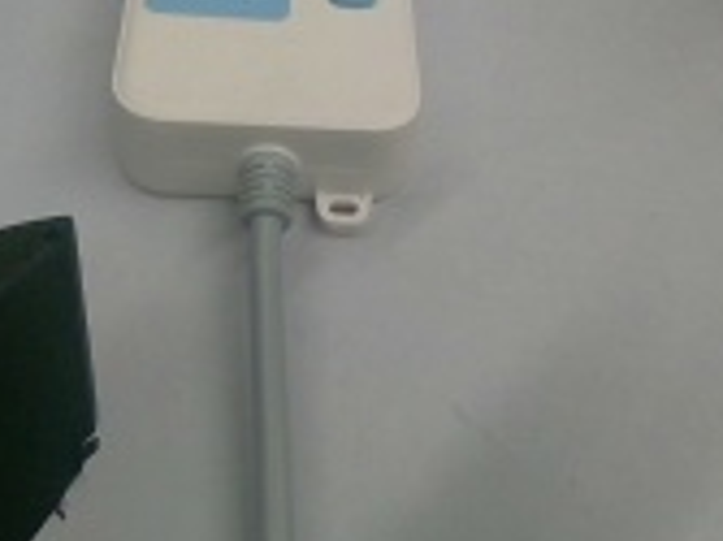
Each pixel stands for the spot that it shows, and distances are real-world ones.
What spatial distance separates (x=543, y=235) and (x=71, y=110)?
4.91 inches

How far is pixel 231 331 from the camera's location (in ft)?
0.708

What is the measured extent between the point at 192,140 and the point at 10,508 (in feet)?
0.470

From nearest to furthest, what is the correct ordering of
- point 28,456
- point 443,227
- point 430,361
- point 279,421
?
point 28,456 → point 279,421 → point 430,361 → point 443,227

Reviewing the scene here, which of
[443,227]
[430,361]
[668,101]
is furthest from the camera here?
[668,101]

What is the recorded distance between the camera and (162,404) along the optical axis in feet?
0.671

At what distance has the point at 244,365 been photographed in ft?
0.694

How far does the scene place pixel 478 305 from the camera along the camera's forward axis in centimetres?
22.6

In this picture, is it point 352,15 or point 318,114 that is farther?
point 352,15

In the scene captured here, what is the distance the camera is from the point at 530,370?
0.715 feet

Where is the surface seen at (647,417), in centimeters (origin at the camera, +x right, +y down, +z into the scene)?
(6.6, 3.4, 21.4)

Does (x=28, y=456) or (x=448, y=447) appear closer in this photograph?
(x=28, y=456)

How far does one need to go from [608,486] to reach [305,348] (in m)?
0.073

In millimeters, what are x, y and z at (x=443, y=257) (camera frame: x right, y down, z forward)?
(21, -3, 232)

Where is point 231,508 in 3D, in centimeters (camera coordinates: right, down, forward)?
(-2.5, 4.7, 19.5)

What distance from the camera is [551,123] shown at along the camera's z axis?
261 millimetres

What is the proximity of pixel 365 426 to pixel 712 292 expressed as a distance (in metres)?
0.097

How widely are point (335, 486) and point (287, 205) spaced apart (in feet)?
0.204

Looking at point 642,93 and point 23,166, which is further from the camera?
point 642,93

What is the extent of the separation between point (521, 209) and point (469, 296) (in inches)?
1.24

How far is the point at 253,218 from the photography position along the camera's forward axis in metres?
0.214

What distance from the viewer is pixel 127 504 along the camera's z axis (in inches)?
7.60

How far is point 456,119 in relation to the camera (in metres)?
0.258
